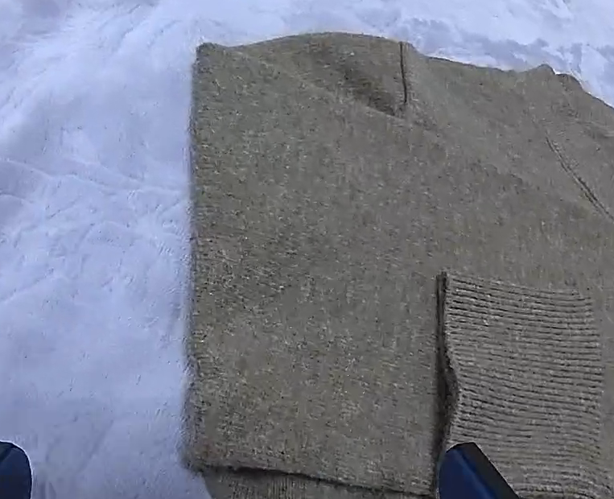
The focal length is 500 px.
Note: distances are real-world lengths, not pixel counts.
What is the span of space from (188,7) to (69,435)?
0.596 ft

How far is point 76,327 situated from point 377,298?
0.10 metres

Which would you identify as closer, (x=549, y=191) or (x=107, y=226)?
(x=107, y=226)

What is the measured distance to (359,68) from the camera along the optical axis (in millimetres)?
205

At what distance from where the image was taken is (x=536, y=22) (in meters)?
0.27

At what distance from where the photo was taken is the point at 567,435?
162mm

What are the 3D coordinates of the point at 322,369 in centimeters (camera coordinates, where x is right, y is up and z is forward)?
(0.5, -3.6, 14.9)

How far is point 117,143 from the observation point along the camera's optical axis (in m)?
0.17

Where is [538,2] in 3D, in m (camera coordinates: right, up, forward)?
(0.164, 0.172, 0.286)

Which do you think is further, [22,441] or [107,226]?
[107,226]

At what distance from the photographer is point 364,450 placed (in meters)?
0.14

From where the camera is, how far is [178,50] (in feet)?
0.62

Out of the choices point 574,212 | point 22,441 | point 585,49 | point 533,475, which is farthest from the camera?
point 585,49

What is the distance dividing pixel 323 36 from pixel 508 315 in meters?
0.14

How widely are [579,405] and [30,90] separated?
9.76 inches

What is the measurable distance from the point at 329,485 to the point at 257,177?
0.10m

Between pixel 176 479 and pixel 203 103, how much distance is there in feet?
0.42

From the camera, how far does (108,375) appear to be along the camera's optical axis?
13.7cm

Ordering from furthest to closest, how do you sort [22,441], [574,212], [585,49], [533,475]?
1. [585,49]
2. [574,212]
3. [533,475]
4. [22,441]

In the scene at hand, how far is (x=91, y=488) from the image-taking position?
0.397 ft

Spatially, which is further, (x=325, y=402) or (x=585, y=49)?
(x=585, y=49)

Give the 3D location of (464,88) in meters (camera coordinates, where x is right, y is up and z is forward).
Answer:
(0.077, 0.077, 0.221)

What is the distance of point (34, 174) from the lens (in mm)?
154
